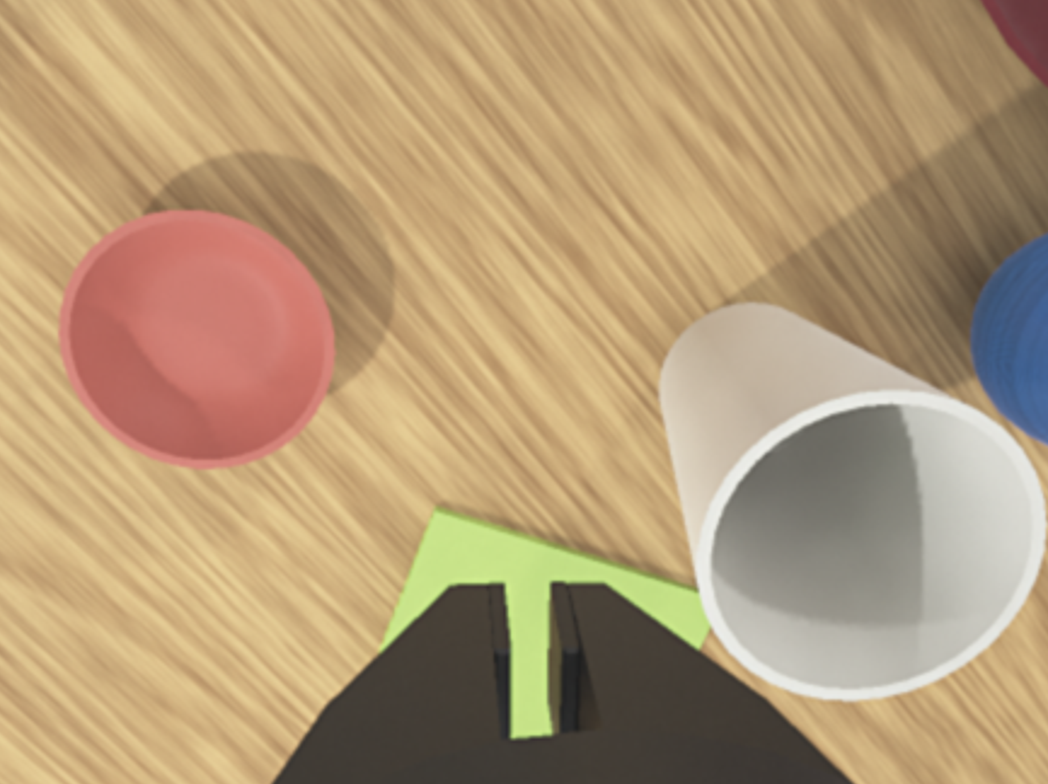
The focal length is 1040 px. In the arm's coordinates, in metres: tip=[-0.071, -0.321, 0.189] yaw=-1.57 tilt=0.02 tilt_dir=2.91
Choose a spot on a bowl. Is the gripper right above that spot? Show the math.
Bowl: pixel (197, 339)
Going straight down, the gripper lands at: (483, 272)
Offset right in the picture ≈ -0.088 m
Offset up in the picture ≈ -0.019 m
Picture right, in the arm's axes = (cos(yaw), sin(yaw)) = (cos(-1.57), sin(-1.57)) = (0.001, -1.000)
Picture up, in the arm's axes = (-sin(yaw), cos(yaw)) = (1.000, 0.001)
Move = offset right * picture right + offset up * picture up = -0.088 * (0.001, -1.000) + (-0.019) * (1.000, 0.001) = (-0.019, 0.088) m
Target = tip + move = (-0.071, -0.321) + (-0.019, 0.088) = (-0.090, -0.233) m
Length of the move = sqrt((-0.019)^2 + 0.088^2) = 0.090 m
Lined up (within 0.02 m)? 0.090 >= 0.02, so no
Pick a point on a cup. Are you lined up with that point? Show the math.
Cup: pixel (843, 506)
Going straight down, the gripper lands at: (483, 272)
Offset right in the picture ≈ 0.103 m
Offset up in the picture ≈ -0.059 m
Picture right, in the arm's axes = (cos(yaw), sin(yaw)) = (cos(-1.57), sin(-1.57)) = (0.001, -1.000)
Picture up, in the arm's axes = (-sin(yaw), cos(yaw)) = (1.000, 0.001)
Move = offset right * picture right + offset up * picture up = 0.103 * (0.001, -1.000) + (-0.059) * (1.000, 0.001) = (-0.059, -0.103) m
Target = tip + move = (-0.071, -0.321) + (-0.059, -0.103) = (-0.130, -0.424) m
Length of the move = sqrt((-0.059)^2 + (-0.103)^2) = 0.119 m
Lined up (within 0.02 m)? 0.119 >= 0.02, so no
